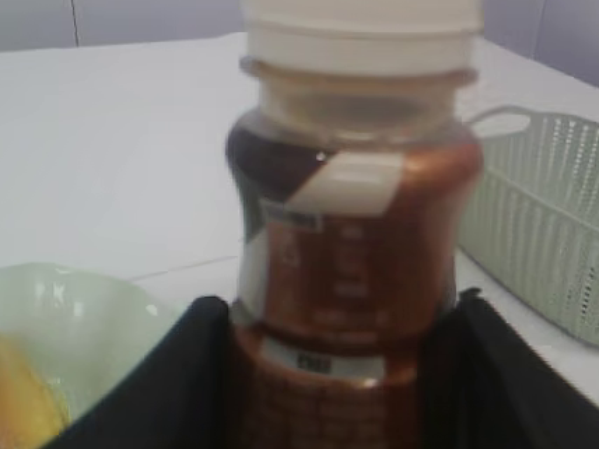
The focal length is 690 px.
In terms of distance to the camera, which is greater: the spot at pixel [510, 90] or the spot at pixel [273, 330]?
spot at pixel [510, 90]

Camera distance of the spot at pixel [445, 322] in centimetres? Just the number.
10.3

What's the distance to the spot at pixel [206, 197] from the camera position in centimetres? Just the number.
62.2

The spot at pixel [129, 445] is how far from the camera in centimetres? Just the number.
7.8

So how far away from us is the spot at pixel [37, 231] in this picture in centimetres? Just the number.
56.4

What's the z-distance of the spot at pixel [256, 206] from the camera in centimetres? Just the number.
9.5

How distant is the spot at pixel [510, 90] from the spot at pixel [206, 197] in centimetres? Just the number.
50.5

